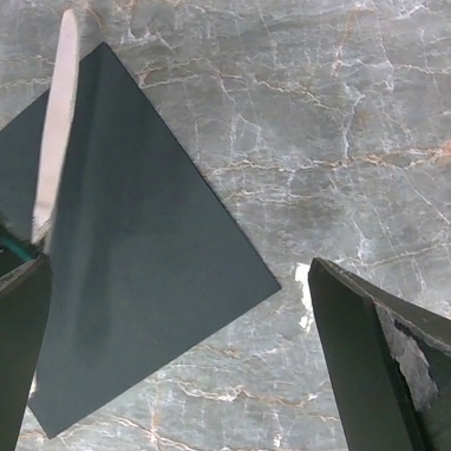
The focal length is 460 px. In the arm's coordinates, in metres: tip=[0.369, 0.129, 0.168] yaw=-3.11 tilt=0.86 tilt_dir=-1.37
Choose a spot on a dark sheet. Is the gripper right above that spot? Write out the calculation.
Dark sheet: at (155, 266)
Spot straight below the gripper: (228, 232)
Gap right in the picture ≈ -0.050 m
Gap up in the picture ≈ -0.022 m
Picture right, in the arm's axes = (cos(yaw), sin(yaw)) = (cos(-3.11), sin(-3.11)) = (-1.000, -0.032)
Picture up, in the arm's axes = (-sin(yaw), cos(yaw)) = (0.032, -1.000)
Move = gap right × picture right + gap up × picture up = -0.050 × (-1.000, -0.032) + (-0.022) × (0.032, -1.000) = (0.049, 0.024) m
New position = tip + move = (0.369, 0.129) + (0.049, 0.024) = (0.418, 0.153) m
Length of the move = √(0.049² + 0.024²) = 0.055 m
Lined up (within 0.02 m)? 0.055 ≥ 0.02, so no
